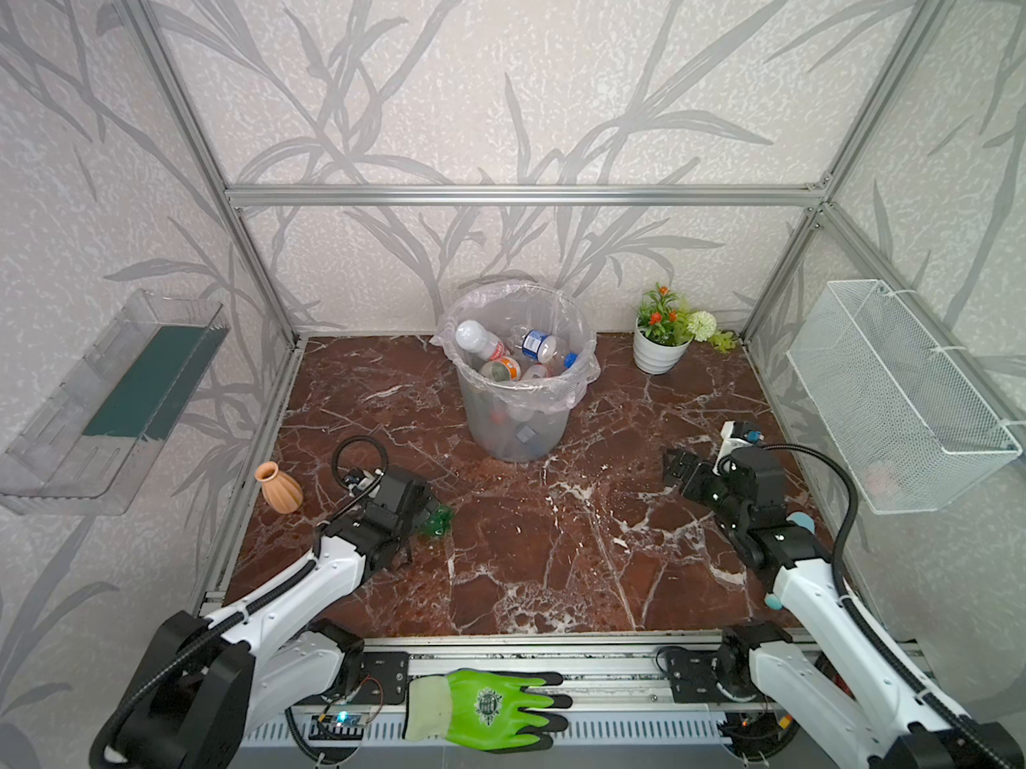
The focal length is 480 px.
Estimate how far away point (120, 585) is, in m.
0.726
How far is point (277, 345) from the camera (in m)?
1.231
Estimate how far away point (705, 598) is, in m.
0.835
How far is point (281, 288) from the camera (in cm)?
115.0
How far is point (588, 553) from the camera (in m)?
0.880
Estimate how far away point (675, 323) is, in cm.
105.4
